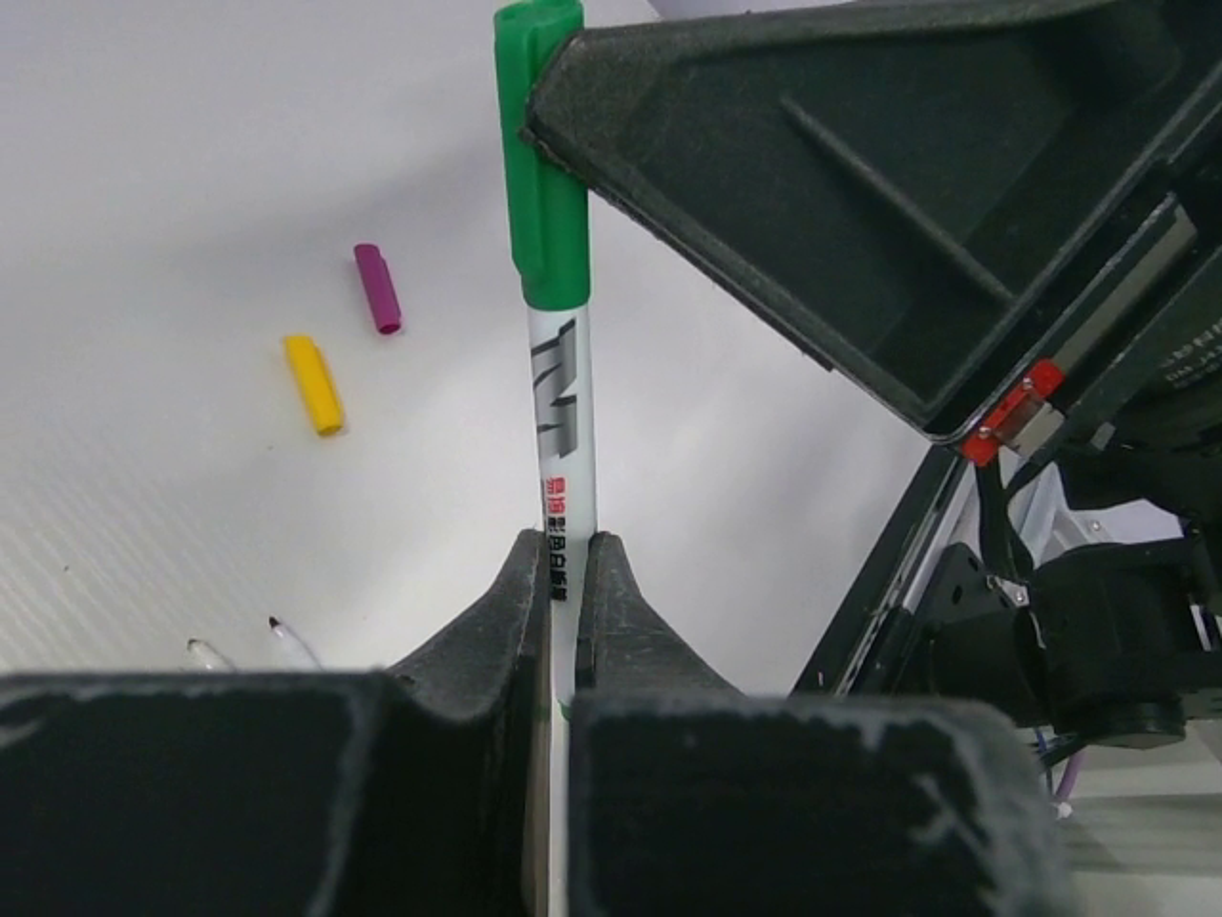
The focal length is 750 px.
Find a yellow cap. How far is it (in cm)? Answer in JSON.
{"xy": [314, 383], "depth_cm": 30.0}
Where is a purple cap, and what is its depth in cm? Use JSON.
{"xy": [375, 287], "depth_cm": 33.3}
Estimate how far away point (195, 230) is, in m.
0.305
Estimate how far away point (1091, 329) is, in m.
0.120
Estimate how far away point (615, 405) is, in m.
0.393
